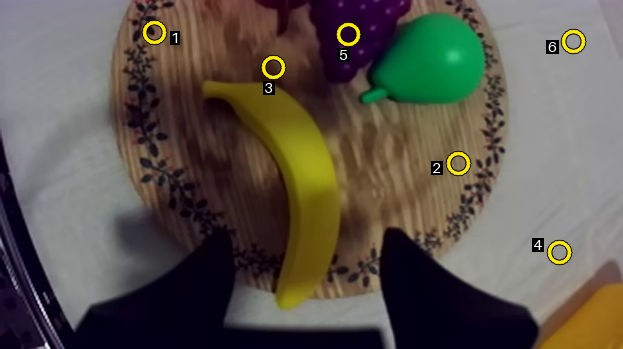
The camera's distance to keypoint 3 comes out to 23.3cm.
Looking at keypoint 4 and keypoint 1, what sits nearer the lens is keypoint 1.
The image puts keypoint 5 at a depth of 21.4cm.
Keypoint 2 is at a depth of 26.3cm.
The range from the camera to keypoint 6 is 32.5cm.
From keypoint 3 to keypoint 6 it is 35.0cm.
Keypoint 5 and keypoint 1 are 12.7cm apart.
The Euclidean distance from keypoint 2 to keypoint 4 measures 17.8cm.
